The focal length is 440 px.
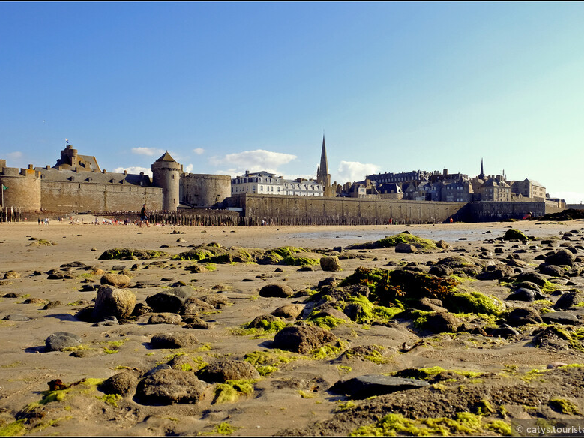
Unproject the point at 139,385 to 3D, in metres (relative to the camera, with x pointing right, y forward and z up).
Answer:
(-1.31, 3.74, -1.42)

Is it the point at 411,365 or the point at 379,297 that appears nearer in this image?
the point at 411,365

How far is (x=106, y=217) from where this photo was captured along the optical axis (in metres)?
48.9

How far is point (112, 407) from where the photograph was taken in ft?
11.3

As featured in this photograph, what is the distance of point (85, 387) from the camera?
3724 mm

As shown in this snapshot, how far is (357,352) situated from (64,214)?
2114 inches

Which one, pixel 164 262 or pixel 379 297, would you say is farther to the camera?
pixel 164 262

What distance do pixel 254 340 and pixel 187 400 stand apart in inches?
67.5

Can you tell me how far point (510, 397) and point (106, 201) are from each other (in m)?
62.0

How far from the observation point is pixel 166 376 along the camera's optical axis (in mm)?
3790

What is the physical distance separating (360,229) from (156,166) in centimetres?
3420

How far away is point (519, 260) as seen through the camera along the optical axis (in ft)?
42.2

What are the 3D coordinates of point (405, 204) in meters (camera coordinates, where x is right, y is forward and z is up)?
(18.55, 72.37, 2.37)

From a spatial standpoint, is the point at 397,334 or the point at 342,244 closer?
the point at 397,334

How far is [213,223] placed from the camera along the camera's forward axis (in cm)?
4961

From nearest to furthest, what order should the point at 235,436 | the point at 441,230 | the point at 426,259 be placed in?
the point at 235,436, the point at 426,259, the point at 441,230

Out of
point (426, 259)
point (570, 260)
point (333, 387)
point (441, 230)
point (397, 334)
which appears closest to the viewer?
point (333, 387)

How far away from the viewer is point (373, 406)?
3.32 meters

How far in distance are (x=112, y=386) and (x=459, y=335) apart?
4042 millimetres

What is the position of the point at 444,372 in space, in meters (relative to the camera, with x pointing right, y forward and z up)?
(1.38, 4.04, -1.39)

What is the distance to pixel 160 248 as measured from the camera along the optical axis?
18303 mm

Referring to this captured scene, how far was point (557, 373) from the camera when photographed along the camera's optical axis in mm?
3814

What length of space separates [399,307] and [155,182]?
62.8 metres
